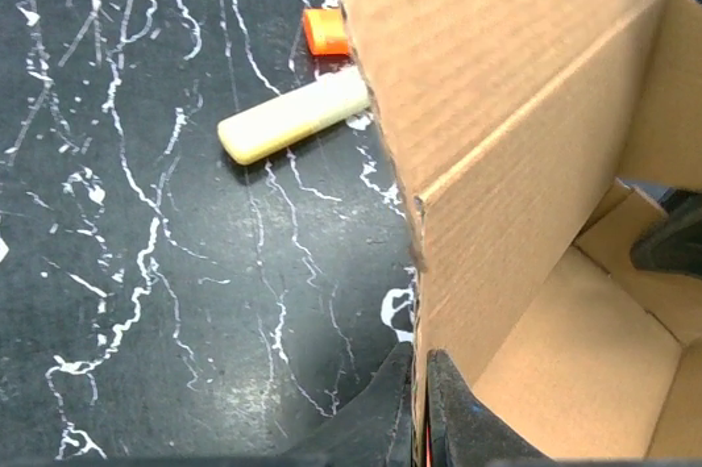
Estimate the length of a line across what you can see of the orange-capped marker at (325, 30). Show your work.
Real size: about 2.6 cm
Edge pixels: (324, 8), (327, 55)
Size in pixels = sqrt((327 - 324)^2 + (55 - 8)^2) = 47 px
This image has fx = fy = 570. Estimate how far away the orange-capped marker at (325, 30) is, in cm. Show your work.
Depth = focal length * real size / size in pixels = 570 * 2.6 / 47 = 31.5 cm
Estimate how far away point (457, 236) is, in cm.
12.9
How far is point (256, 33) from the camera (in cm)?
31.2
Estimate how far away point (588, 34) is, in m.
0.15
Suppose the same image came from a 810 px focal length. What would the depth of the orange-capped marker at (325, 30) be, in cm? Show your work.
Depth = focal length * real size / size in pixels = 810 * 2.6 / 47 = 44.8 cm
